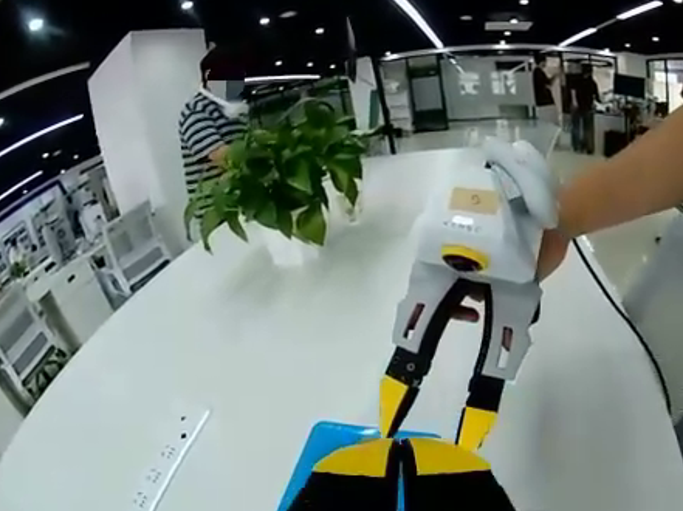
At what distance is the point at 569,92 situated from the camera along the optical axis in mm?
3964

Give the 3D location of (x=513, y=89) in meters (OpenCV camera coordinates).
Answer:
(2.921, -3.135, 4.785)

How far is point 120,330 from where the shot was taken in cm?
69.0

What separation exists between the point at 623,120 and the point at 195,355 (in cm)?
555.4

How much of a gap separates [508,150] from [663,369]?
1.293 feet

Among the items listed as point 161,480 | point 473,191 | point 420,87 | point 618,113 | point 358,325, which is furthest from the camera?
point 420,87

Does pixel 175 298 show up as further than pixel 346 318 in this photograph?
Yes

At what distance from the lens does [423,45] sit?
16.055ft

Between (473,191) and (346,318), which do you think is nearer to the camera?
(473,191)

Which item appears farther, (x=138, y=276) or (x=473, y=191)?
(x=138, y=276)

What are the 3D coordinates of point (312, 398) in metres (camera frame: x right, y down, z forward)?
(-0.041, 0.174, 0.377)

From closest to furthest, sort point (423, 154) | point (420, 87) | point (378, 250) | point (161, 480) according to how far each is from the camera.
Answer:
point (161, 480) → point (378, 250) → point (423, 154) → point (420, 87)

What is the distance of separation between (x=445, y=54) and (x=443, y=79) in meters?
0.51

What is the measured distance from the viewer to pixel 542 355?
0.33 m

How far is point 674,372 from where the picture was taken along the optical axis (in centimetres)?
22.9

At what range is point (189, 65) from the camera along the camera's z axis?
2.80 meters

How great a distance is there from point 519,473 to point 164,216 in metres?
3.15

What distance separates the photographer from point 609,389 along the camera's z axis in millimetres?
250

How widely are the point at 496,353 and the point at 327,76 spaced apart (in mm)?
6041

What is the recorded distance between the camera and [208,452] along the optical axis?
1.072ft

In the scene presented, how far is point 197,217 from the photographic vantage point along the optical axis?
0.61 m

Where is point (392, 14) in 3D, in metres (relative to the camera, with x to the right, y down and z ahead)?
(0.566, -3.676, 3.937)

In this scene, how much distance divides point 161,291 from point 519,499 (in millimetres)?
919
